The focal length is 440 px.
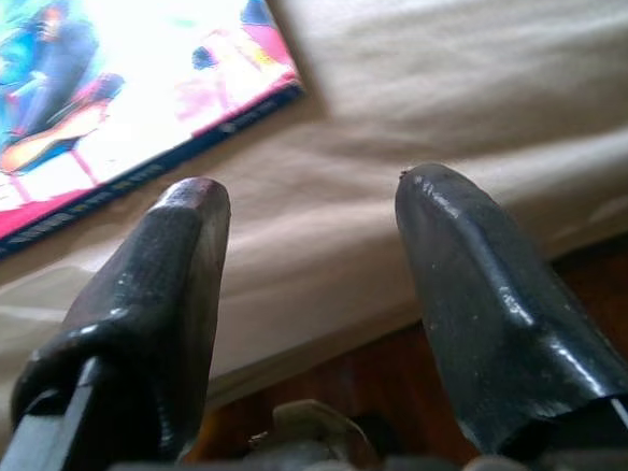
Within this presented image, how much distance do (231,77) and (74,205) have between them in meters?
0.088

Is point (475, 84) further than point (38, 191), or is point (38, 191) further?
point (38, 191)

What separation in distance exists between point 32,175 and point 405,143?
0.540ft

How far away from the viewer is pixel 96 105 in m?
0.188

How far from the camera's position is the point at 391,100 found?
0.161 m

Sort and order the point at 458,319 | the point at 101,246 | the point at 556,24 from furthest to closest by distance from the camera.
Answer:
the point at 101,246
the point at 556,24
the point at 458,319

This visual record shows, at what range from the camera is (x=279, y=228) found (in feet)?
0.563

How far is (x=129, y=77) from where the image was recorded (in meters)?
0.187

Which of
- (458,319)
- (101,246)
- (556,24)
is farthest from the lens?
(101,246)

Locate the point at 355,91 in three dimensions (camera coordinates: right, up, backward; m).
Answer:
(0.016, 0.055, -0.164)

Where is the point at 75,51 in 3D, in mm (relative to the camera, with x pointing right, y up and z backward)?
(-112, 86, -199)

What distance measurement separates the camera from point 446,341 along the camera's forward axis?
72mm

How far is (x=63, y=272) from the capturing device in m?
0.182

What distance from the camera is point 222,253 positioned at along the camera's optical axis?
3.44 inches

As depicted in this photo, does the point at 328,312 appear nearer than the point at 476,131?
No

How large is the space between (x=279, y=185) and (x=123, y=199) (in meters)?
0.070

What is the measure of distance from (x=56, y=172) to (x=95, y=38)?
6.6 centimetres

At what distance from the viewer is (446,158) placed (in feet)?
0.537

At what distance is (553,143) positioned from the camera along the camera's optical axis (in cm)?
16.0

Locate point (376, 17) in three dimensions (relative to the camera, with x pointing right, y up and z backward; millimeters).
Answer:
(24, 84, -164)

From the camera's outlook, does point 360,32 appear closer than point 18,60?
Yes

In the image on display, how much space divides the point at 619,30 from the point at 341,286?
0.451 ft

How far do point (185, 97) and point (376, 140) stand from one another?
81 millimetres
